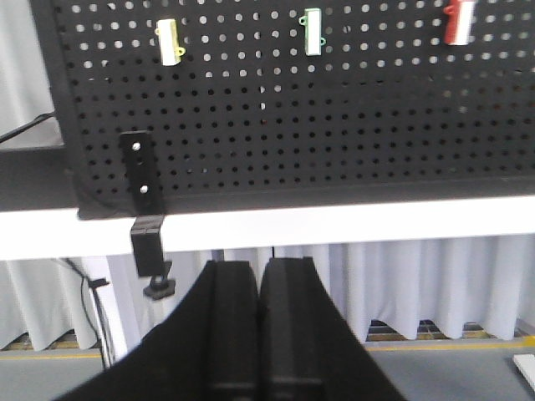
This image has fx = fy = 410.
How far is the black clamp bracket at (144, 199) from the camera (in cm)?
43.9
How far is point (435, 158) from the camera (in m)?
0.42
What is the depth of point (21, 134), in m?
0.53
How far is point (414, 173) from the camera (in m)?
0.42
